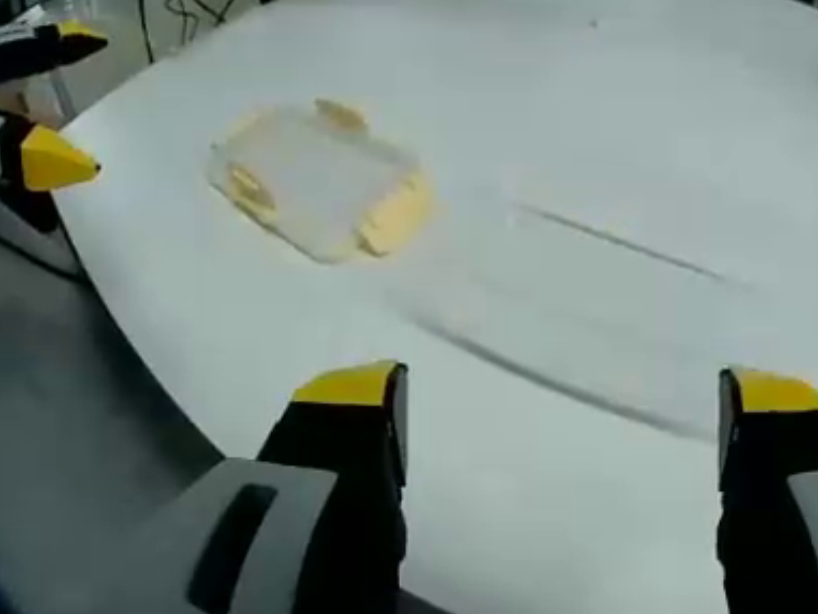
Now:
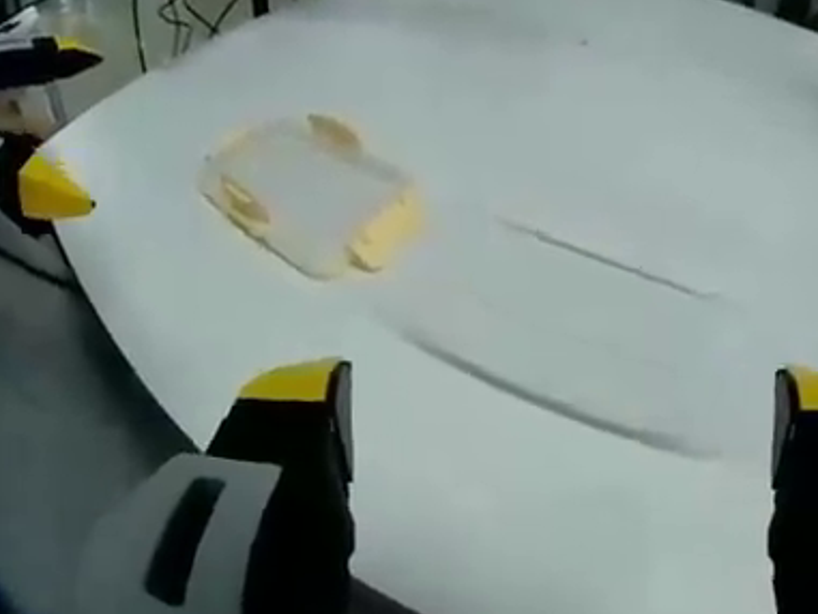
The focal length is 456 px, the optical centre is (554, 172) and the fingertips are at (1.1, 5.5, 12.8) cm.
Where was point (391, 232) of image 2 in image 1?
[400, 216]
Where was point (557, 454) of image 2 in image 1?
[570, 439]
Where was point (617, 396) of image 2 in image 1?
[630, 379]
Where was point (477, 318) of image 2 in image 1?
[488, 301]
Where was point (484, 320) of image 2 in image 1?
[495, 303]
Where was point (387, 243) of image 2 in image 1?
[395, 227]
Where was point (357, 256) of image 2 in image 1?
[365, 240]
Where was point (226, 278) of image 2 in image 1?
[234, 265]
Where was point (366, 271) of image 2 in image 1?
[373, 255]
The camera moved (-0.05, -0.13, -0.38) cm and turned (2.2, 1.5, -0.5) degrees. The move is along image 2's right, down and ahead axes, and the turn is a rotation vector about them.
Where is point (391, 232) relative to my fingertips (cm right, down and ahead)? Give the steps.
Match in image 1: (400, 216)
Lens distortion: small
Corrected for the turn = (400, 216) rotated by (-2.2, -1.5, 0.5) degrees = (385, 233)
Parallax in x = 385 - 391 = -6 px, too small to triangulate
Depth ≈ 28.0 cm
Right of the camera ≈ -10.5 cm
Down from the camera ≈ 3.9 cm
From the fingertips = (right, down, depth) - fingertips = (-10.5, 3.9, 28.0) - (1.1, 5.5, 12.8) = (-11.6, -1.6, 15.2) cm
Would closing now pinch that exact spot? no
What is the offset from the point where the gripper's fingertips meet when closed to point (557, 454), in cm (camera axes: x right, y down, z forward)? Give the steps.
Match in image 1: (570, 439)
Lens distortion: too large to triangulate
Depth ≈ 18.6 cm
Right of the camera ≈ 0.1 cm
Down from the camera ≈ 13.3 cm
From the fingertips = (right, down, depth) - fingertips = (0.1, 13.3, 18.6) - (1.1, 5.5, 12.8) = (-1.0, 7.8, 5.8) cm
Would closing now pinch that exact spot? no
